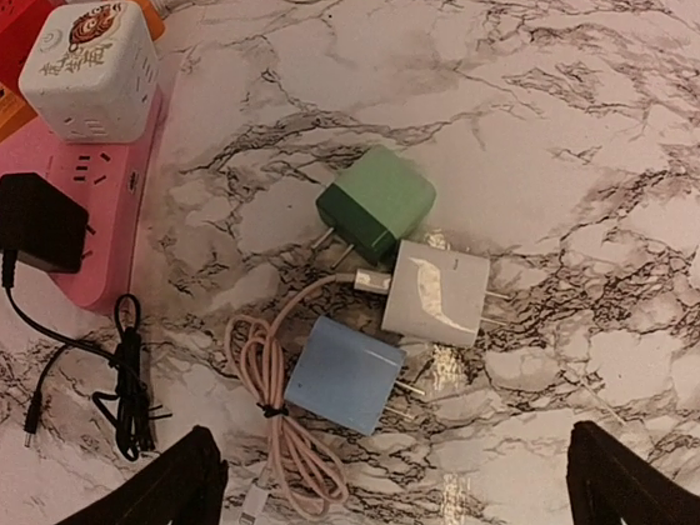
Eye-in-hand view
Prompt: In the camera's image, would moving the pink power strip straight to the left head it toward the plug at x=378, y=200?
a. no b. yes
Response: a.

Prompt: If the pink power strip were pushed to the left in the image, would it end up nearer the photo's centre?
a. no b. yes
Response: a.

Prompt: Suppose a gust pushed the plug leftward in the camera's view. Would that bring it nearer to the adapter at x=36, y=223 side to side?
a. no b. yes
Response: b.

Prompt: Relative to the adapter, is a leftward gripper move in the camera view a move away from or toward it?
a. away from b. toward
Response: b.

